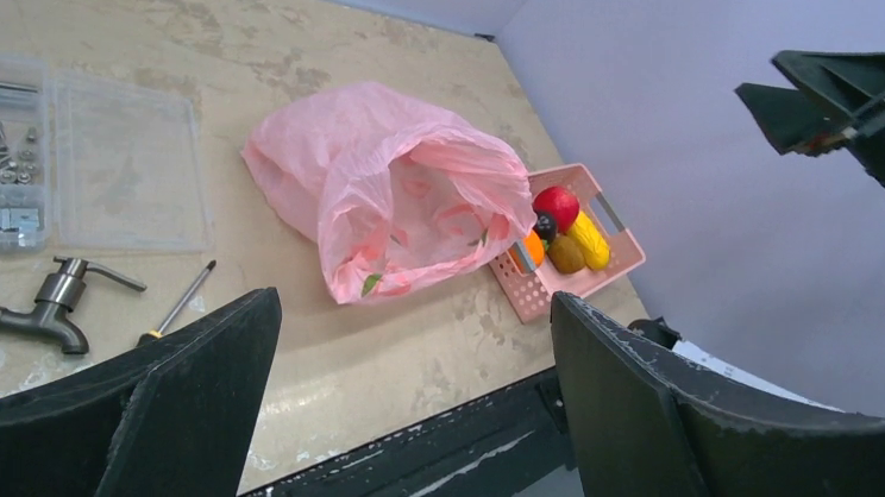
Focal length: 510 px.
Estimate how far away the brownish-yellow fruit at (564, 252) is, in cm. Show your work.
True size ≈ 6.4 cm
Endpoints: (557, 238), (574, 272)
Apparent size = √((574 - 557)² + (272 - 238)²) = 38 px
Depth = focal length × true size / apparent size = 510 × 6.4 / 38 = 85.9 cm
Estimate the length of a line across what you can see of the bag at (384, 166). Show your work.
True size ≈ 25.9 cm
Endpoints: (333, 89), (457, 274)
Apparent size = √((457 - 333)² + (274 - 89)²) = 223 px
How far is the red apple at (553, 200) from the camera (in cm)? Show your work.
True size ≈ 7.2 cm
Endpoints: (542, 191), (574, 219)
Apparent size = √((574 - 542)² + (219 - 191)²) = 43 px
Depth = focal length × true size / apparent size = 510 × 7.2 / 43 = 85.4 cm
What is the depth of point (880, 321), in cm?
71.2
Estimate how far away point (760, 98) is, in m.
0.509
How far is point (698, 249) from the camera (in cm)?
89.5
